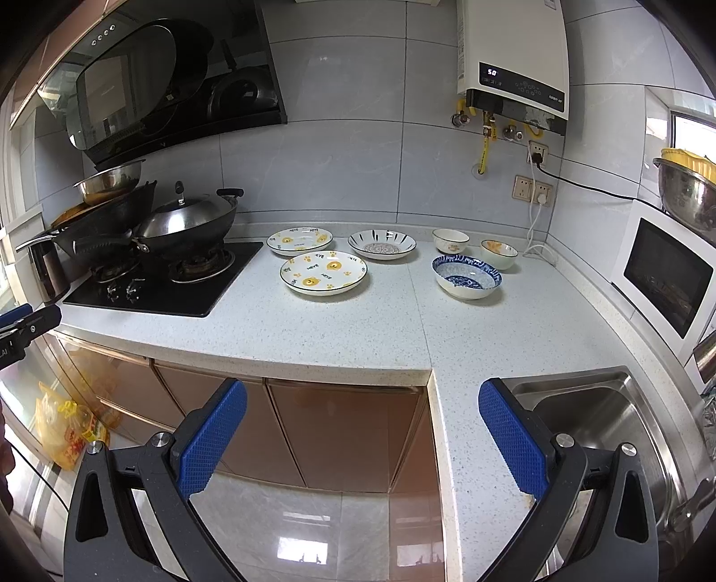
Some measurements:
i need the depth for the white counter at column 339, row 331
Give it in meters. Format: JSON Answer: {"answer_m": 0.496}
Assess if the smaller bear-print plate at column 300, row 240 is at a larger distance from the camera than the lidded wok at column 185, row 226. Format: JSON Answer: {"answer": true}
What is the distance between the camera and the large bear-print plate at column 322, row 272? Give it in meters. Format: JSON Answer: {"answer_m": 0.678}
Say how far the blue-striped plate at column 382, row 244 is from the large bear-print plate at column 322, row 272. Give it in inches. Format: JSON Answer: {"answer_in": 10.1}
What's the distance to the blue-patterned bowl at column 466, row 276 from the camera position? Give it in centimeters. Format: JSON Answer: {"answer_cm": 66.5}
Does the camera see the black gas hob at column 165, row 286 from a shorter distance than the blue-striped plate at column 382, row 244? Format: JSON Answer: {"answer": true}
